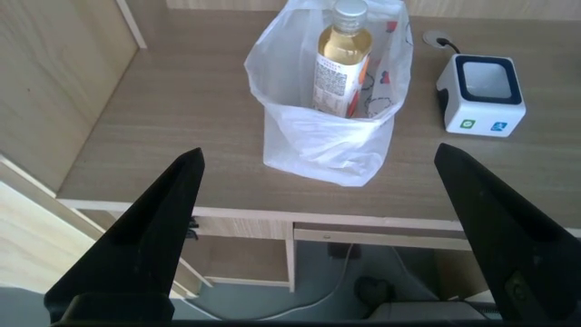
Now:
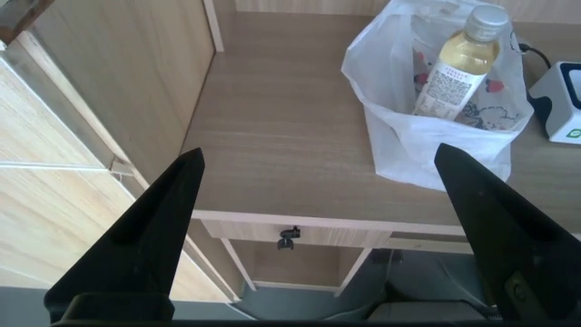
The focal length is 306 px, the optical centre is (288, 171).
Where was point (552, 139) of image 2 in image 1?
[448, 130]
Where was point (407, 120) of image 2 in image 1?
[279, 110]
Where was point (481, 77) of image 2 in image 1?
[355, 67]
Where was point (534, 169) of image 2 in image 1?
[427, 159]
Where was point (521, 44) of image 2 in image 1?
[441, 39]
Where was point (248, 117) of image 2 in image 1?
[157, 111]
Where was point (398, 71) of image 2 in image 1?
[307, 65]
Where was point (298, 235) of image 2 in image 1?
[196, 225]
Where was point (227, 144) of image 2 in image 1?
[131, 138]
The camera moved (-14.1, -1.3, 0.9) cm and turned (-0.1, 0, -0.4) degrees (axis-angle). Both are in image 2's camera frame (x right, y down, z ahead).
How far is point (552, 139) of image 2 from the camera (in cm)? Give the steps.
Match in image 1: (448, 130)
Lens distortion: small
With the camera's turn undone = (448, 130) rotated by (0.1, 0, 0.4) degrees = (448, 131)
Shift in x = 448 - 552 = -104 px
Pixels from centre = 448 - 288 = 160 px
Depth = (focal length * move right - pixels from centre * move ahead) / shift = (306 * (-14.1) - 160 * 0.9) / (-104) = (-4314.6 - 144) / (-104) = -4458.6 / (-104) = 42.9 cm
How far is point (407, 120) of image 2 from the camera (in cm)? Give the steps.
Match in image 1: (279, 110)
Lens distortion: small
With the camera's turn undone = (279, 110) rotated by (0.1, 0, 0.4) degrees = (279, 109)
Shift in x = 279 - 407 = -128 px
Pixels from centre = 279 - 288 = -9 px
Depth = (focal length * move right - pixels from centre * move ahead) / shift = (306 * (-14.1) - (-9) * 0.9) / (-128) = (-4314.6 - (-8.1)) / (-128) = -4306.5 / (-128) = 33.6 cm
